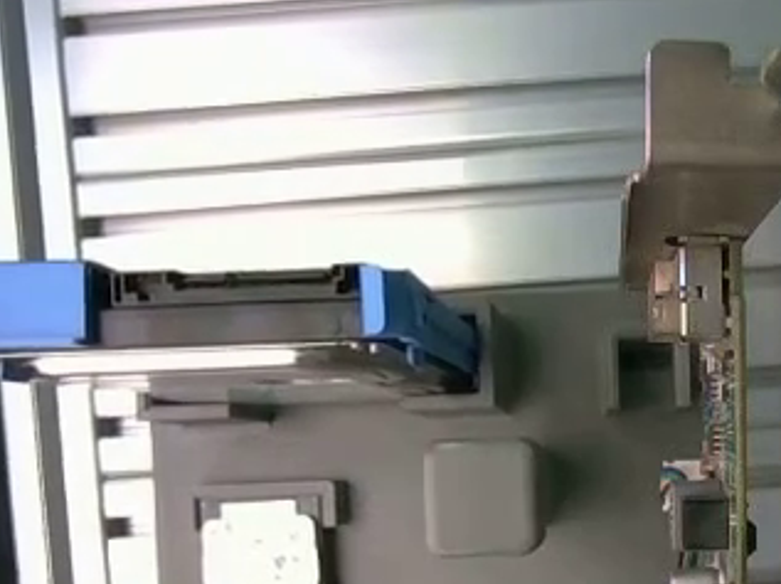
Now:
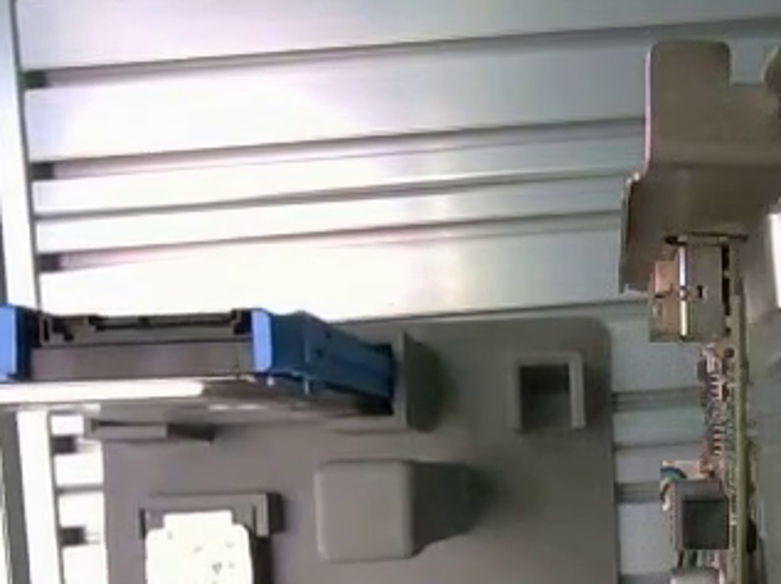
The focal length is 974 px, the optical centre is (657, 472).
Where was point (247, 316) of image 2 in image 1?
[353, 272]
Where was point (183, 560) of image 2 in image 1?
[243, 554]
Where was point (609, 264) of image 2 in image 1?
hidden
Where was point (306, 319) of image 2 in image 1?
[412, 278]
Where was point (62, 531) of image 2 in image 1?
[107, 521]
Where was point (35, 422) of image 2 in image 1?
[77, 402]
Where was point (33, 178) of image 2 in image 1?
[73, 134]
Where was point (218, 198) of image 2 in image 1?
[276, 157]
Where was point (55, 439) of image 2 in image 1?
[99, 421]
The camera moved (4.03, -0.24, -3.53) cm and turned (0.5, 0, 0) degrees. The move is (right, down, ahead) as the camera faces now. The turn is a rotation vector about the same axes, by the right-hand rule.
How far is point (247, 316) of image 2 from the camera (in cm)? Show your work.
Same point in image 1: (353, 272)
Lens distortion: small
Without the rotation = (353, 272) rotated by (-0.5, 0, 0) degrees = (354, 281)
Disparity in x = 354 - 247 = 107 px
Pixels from centre = 354 - 657 = -303 px
Depth = (focal length * move right - pixels from centre * move ahead) / disparity = (974 * 4.03 - (-303) * (-3.53)) / 107 = (3925.22 - 1069.59) / 107 = 2855.63 / 107 = 26.7 cm
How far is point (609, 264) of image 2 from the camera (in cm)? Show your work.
Same point in image 1: hidden, so can't triangulate
Estimated depth ~ 42.5 cm
